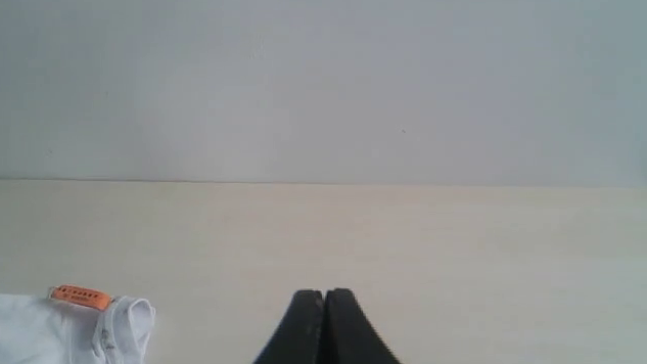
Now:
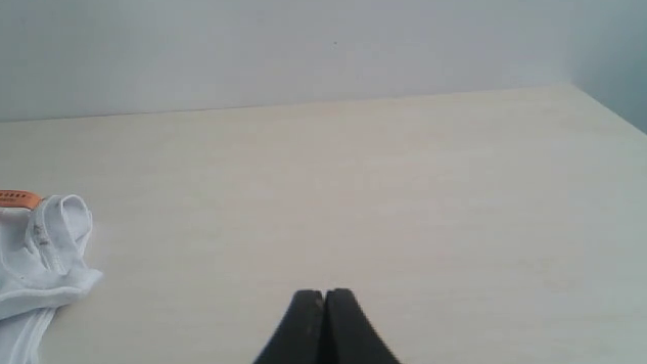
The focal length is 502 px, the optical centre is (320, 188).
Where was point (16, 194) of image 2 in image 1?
[89, 294]
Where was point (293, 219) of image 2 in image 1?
hidden
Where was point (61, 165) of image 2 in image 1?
[130, 238]
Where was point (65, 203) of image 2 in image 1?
[133, 308]
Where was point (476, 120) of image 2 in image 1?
[545, 226]
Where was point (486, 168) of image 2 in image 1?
[553, 292]
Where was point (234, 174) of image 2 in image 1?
[293, 268]
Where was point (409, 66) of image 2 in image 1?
[478, 159]
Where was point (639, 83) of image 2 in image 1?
out of view
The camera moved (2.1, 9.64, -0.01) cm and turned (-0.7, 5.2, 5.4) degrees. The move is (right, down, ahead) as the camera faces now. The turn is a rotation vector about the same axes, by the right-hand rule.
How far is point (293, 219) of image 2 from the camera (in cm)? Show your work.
In image 1: hidden, so can't triangulate
Depth ≈ 45.2 cm
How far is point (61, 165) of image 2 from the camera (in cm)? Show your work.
In image 1: (130, 238)
Lens distortion: small
Corrected for the turn = (130, 238) rotated by (0.7, -5.2, -5.4) degrees = (82, 254)
Shift in y = 254 - 165 = 89 px
Pixels from centre = 254 - 188 = 66 px
Depth = (focal length · move down - pixels from centre · move ahead) / shift = (502 · 9.64 - 66 · (-0.01)) / 89 = (4839.28 - (-0.66)) / 89 = 4839.94 / 89 = 54.4 cm
